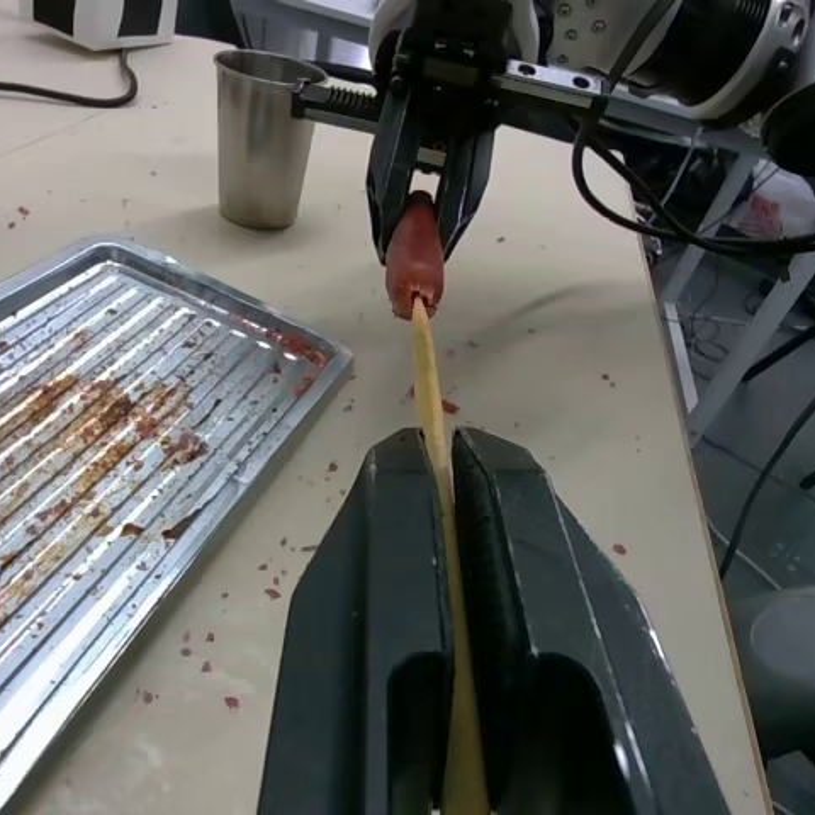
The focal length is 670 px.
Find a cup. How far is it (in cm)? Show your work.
Location: (262, 141)
Opposite edges: (269, 53), (269, 230)
Size in pixels = 230 - 53 = 177 px
Physical size ≈ 10.2 cm
Distance = focal length × physical size / size in pixels = 670 × 10.2 / 177 = 38.6 cm
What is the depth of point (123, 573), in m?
0.193
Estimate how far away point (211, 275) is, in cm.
33.8
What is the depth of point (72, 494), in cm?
21.3
